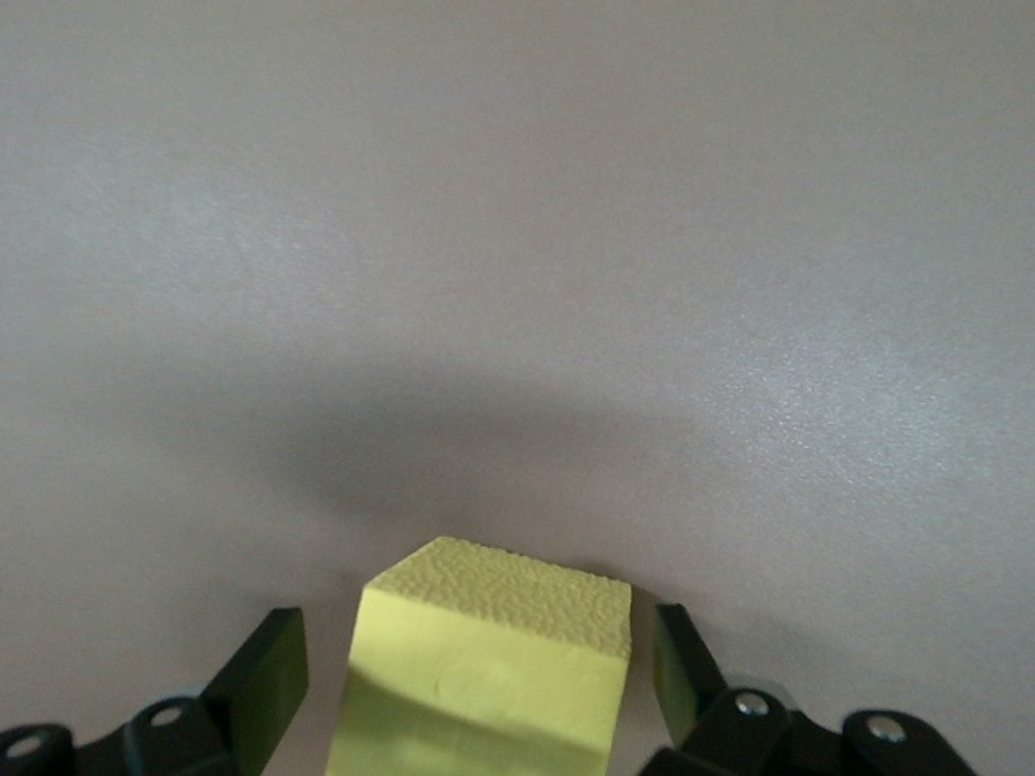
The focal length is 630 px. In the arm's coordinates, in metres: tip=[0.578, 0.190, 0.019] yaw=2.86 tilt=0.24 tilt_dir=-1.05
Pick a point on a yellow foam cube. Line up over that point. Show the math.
Yellow foam cube: pixel (490, 653)
Where the gripper would land: (480, 618)
Gap right in the picture ≈ 0.011 m
Gap up in the picture ≈ 0.004 m
Picture right, in the arm's axes = (cos(yaw), sin(yaw)) = (cos(2.86), sin(2.86)) = (-0.961, 0.278)
Picture up, in the arm's axes = (-sin(yaw), cos(yaw)) = (-0.278, -0.961)
Move = gap right · picture right + gap up · picture up = 0.011 · (-0.961, 0.278) + 0.004 · (-0.278, -0.961) = (-0.012, -0.001) m
Goal = tip + move = (0.578, 0.190) + (-0.012, -0.001) = (0.566, 0.189) m
Length of the move = √((-0.012)² + (-0.001)²) = 0.012 m
Lined up before moving (within 0.02 m)? 0.012 < 0.02, so yes
